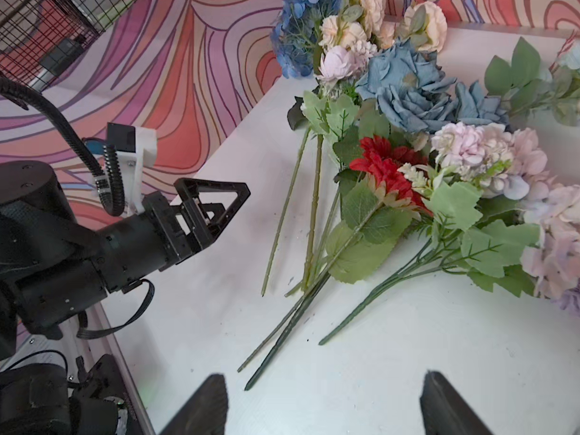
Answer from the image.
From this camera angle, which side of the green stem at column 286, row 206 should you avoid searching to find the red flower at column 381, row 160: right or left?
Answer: left
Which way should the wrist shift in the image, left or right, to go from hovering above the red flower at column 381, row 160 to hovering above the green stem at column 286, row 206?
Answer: left
